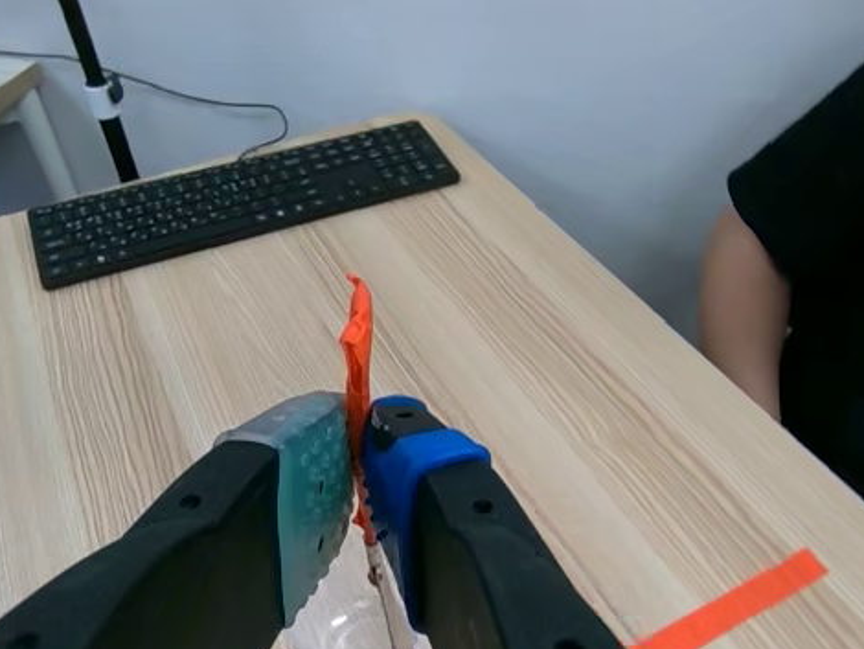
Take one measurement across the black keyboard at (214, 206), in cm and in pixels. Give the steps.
Actual span: about 41.2 cm
Edges: (36, 250), (439, 152)
Apparent span = sqrt((439 - 36)^2 + (250 - 152)^2) = 415 px
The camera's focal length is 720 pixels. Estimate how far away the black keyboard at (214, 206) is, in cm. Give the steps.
Depth = focal length * actual span / apparent span = 720 * 41.2 / 415 = 71.5 cm
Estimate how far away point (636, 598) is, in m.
0.452
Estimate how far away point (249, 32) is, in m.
0.843
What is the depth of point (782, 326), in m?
0.696
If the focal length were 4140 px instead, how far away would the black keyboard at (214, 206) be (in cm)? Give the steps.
Depth = focal length * actual span / apparent span = 4140 * 41.2 / 415 = 411.0 cm
